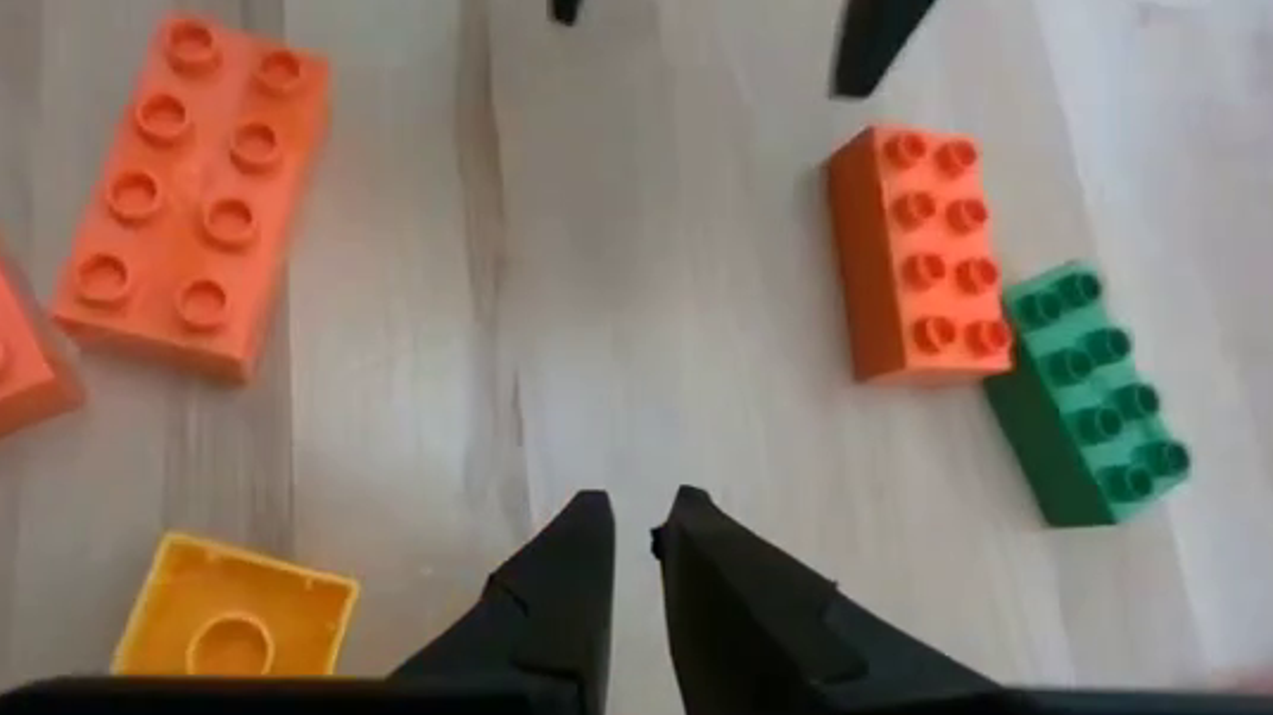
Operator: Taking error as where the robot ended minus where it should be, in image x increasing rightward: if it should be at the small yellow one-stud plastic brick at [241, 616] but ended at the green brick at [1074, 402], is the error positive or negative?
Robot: positive
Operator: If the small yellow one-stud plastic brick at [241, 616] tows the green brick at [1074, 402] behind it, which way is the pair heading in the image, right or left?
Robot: left
